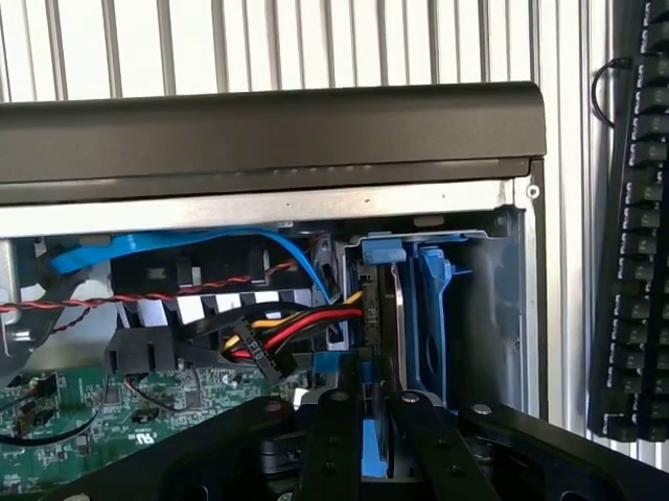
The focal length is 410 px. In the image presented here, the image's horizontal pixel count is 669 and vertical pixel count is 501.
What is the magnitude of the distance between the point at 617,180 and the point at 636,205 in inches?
0.95

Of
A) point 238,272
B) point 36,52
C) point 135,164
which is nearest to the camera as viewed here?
point 135,164

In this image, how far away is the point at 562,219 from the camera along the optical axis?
0.34 meters

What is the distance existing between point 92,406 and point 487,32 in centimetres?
41.6

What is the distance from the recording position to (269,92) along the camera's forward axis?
152mm

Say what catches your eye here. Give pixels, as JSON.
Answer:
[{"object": "disk", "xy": [371, 459]}]

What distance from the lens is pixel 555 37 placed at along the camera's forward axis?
32.0cm

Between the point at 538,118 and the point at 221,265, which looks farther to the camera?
the point at 221,265

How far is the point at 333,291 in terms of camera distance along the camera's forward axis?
8.39 inches

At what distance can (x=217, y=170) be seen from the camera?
5.70 inches

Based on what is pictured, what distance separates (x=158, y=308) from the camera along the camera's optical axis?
0.22m

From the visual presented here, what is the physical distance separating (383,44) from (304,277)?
20.8 centimetres

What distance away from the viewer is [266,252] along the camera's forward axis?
213 mm

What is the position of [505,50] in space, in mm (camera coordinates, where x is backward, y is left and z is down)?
(-320, -134, -161)

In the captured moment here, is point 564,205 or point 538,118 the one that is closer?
point 538,118

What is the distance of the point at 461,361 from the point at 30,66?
36.7 cm

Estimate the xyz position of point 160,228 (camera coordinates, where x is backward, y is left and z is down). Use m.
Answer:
(-0.147, 0.062, -0.010)

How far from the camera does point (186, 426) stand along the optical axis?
0.31 m
